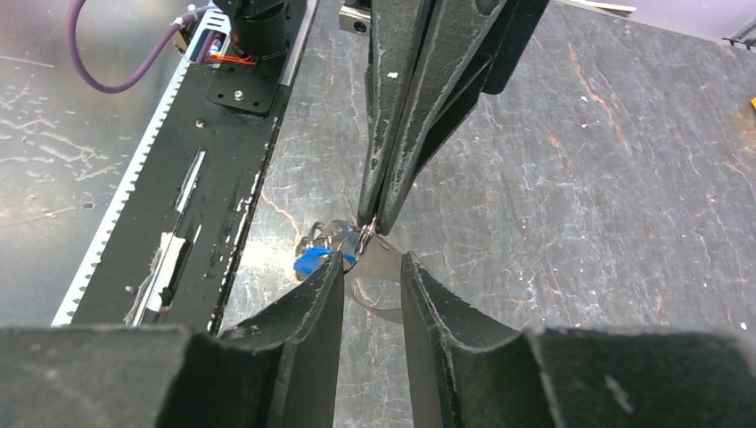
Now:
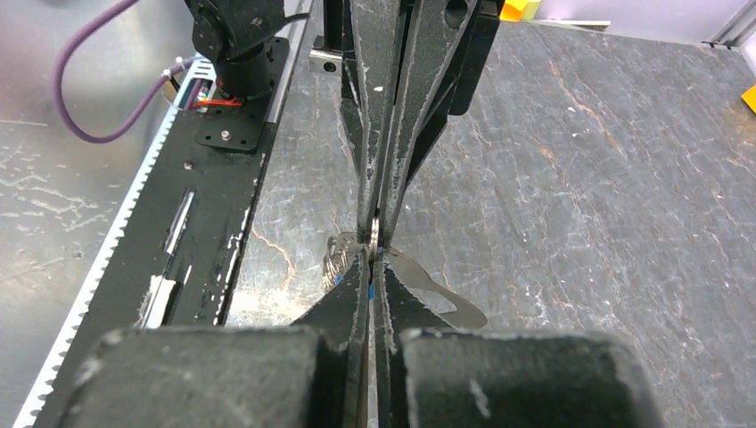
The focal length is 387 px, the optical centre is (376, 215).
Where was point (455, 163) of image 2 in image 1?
[464, 144]
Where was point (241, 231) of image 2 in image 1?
[250, 195]
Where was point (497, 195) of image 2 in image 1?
[502, 180]
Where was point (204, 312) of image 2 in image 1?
[213, 272]
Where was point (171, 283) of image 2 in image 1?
[181, 241]
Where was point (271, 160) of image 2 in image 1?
[283, 125]
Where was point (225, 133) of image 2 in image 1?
[239, 93]
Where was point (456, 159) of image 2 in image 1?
[466, 140]
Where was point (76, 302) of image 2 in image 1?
[88, 252]
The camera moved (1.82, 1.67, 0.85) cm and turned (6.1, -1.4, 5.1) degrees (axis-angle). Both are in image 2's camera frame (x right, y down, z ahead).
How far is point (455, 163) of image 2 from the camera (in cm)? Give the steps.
Same point in image 1: (464, 144)
Lens distortion: small
Without the rotation = (464, 144) rotated by (-6.1, 1.4, -5.1) degrees = (468, 178)
Shift in y = 178 - 163 = 15 px
Pixels from centre = 178 - 215 = -37 px
Depth = (focal length * move down - pixels from centre * move ahead) / shift = (387 * 1.67 - (-37) * 0.85) / 15 = (646.29 - (-31.45)) / 15 = 677.74 / 15 = 45.2 cm
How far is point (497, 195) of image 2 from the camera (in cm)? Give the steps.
Same point in image 1: (502, 180)
Lens distortion: small
Without the rotation = (502, 180) rotated by (-6.1, 1.4, -5.1) degrees = (510, 210)
Shift in y = 210 - 195 = 15 px
Pixels from centre = 210 - 215 = -5 px
Depth = (focal length * move down - pixels from centre * move ahead) / shift = (387 * 1.67 - (-5) * 0.85) / 15 = (646.29 - (-4.25)) / 15 = 650.54 / 15 = 43.4 cm
